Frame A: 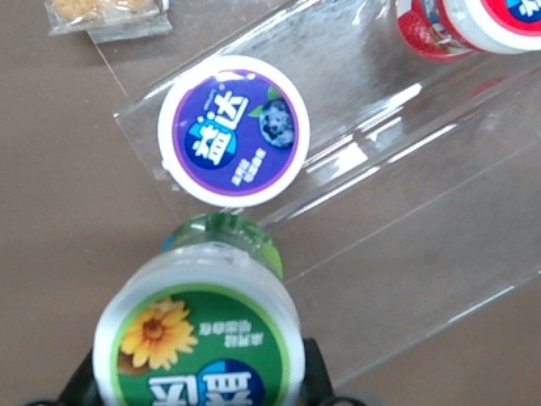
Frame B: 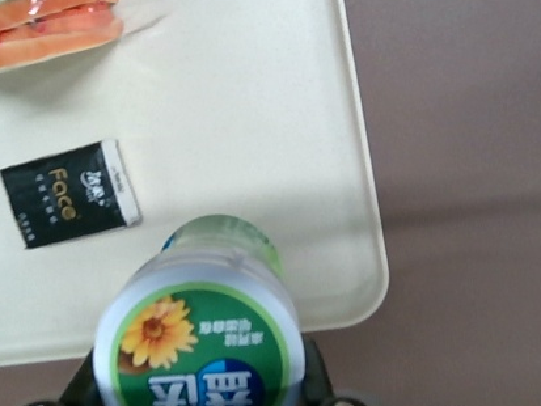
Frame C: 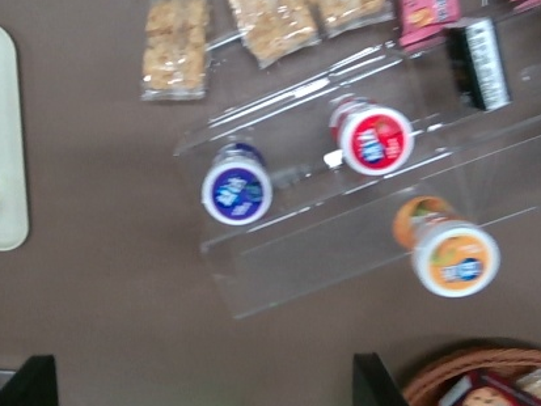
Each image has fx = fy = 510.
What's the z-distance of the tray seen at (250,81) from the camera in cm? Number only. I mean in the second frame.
30.2
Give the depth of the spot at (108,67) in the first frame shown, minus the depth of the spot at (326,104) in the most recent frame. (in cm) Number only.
-22.4
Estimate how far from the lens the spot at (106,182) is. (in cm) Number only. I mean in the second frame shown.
29.7
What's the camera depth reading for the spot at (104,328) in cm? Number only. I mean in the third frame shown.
63.9
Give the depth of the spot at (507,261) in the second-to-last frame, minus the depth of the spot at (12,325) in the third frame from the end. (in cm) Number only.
-5.0
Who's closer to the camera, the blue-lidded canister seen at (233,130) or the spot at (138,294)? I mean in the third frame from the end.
spot at (138,294)
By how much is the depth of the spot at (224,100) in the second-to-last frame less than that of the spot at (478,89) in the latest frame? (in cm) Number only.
11.9
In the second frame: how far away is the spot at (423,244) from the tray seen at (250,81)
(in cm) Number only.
14.5
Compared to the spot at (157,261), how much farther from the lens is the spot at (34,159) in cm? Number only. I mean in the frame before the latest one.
19.3
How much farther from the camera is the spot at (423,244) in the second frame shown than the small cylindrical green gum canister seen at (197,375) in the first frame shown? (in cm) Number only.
18.9
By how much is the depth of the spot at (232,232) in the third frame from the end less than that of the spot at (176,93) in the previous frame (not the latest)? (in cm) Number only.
12.5
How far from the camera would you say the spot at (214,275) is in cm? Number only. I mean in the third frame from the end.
12.3
